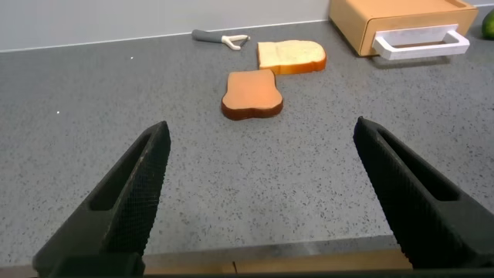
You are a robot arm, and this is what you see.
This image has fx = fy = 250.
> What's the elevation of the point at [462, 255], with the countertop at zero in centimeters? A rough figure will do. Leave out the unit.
19
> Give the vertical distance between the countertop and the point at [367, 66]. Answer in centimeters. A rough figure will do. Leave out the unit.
0
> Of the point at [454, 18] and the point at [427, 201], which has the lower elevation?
point at [454, 18]
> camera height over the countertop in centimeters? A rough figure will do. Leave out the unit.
26
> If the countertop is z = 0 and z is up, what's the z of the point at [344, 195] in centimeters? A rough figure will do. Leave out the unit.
0
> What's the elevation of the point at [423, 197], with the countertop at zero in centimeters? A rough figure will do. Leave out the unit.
19
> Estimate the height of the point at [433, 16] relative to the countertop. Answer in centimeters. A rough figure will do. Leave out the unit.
7
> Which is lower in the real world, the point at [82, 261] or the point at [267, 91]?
point at [267, 91]
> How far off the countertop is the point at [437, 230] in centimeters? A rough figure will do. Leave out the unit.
19
